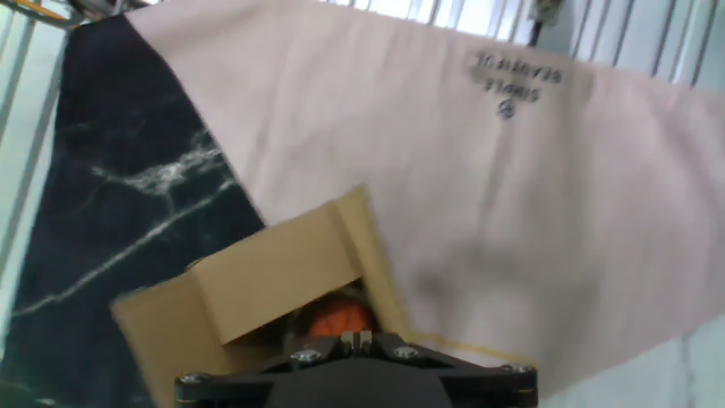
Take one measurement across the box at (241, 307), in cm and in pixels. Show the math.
Real span ≈ 15.9 cm
Endpoints: (129, 344), (388, 261)
Span in the image = sqrt((388 - 129)^2 + (344 - 261)^2) = 272 px
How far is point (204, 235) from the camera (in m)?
0.492
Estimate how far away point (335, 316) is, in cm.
43.1
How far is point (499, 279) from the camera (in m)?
0.487
